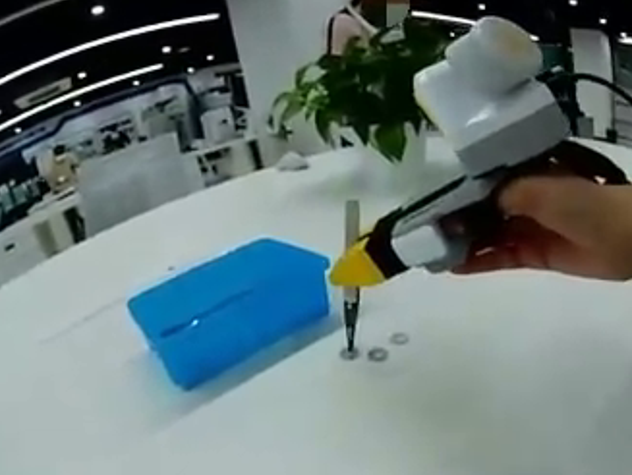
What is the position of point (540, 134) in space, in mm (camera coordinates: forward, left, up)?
(189, -116, 63)

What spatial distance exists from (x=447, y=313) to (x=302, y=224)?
1.136 ft

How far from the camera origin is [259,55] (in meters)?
3.372

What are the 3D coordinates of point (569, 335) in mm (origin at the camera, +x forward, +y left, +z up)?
(292, -216, -67)

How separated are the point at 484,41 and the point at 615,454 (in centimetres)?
24.6

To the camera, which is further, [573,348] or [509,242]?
[573,348]

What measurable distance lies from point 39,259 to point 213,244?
219.4cm

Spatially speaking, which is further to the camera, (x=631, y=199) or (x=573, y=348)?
(x=573, y=348)

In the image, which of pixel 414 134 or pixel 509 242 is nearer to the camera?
pixel 509 242

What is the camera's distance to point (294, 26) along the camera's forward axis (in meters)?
2.953

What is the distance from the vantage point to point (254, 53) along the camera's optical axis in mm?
3424

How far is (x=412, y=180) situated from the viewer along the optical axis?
81.7cm

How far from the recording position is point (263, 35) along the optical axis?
3259mm

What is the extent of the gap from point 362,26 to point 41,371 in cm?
143.4

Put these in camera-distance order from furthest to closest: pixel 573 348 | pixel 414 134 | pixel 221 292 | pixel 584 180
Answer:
pixel 414 134
pixel 221 292
pixel 573 348
pixel 584 180

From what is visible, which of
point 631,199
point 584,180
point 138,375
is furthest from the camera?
point 138,375

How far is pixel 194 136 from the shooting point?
4524 millimetres

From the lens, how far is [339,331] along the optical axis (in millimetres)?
351

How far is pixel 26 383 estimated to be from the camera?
37.0cm

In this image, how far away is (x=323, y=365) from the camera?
0.308 metres

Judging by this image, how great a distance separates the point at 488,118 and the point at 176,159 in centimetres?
168.5

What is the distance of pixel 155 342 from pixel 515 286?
33.8cm

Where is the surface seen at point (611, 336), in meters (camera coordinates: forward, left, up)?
(0.279, -0.258, -0.065)
